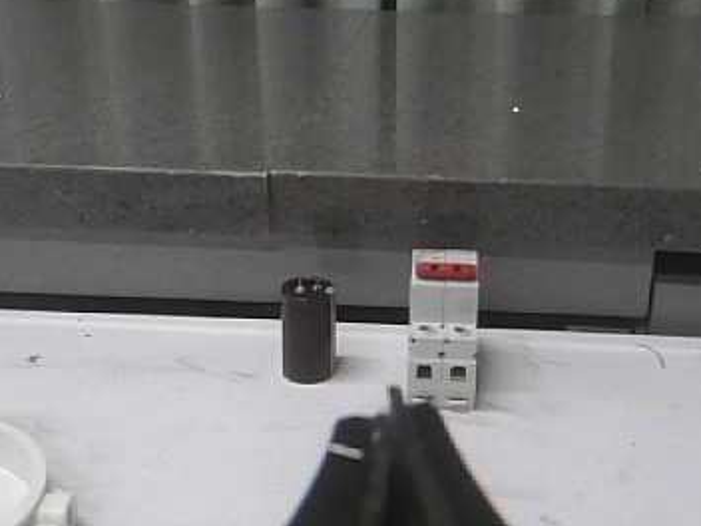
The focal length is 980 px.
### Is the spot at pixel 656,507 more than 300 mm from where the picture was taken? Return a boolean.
True

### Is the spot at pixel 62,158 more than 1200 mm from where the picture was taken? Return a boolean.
False

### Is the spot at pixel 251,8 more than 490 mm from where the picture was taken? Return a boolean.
True

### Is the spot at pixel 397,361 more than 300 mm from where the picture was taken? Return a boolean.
True

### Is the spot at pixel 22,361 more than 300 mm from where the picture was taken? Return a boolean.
True

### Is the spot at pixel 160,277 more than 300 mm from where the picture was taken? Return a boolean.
True

